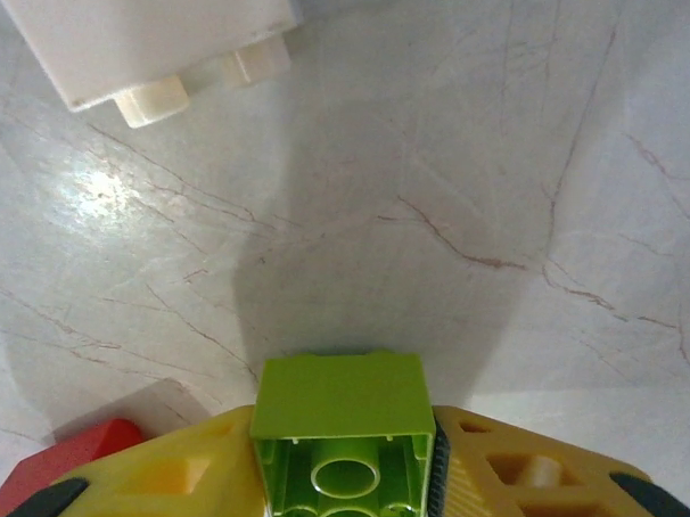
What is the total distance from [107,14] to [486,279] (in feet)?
0.245

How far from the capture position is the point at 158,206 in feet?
0.262

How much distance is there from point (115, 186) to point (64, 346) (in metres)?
0.042

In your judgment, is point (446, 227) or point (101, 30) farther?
point (446, 227)

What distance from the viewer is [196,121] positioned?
73mm

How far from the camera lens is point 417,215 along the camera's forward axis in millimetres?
82

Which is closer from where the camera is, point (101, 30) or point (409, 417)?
point (101, 30)

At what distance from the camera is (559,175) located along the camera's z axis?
7.8 cm

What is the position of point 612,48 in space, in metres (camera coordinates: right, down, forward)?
(0.041, -0.032, 0.068)

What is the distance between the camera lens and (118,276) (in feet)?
0.285

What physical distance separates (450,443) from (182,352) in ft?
0.192

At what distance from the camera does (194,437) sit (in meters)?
0.075

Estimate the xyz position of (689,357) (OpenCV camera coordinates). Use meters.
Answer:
(0.077, 0.022, 0.100)

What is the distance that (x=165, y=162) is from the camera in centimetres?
7.6

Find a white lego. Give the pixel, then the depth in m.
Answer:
(153, 39), 0.053 m

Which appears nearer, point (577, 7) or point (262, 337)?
point (577, 7)

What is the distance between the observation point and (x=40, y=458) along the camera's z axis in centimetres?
10.3

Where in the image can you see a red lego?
[49,467]

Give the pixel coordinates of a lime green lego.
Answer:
[339,401]

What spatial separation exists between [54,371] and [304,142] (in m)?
0.078
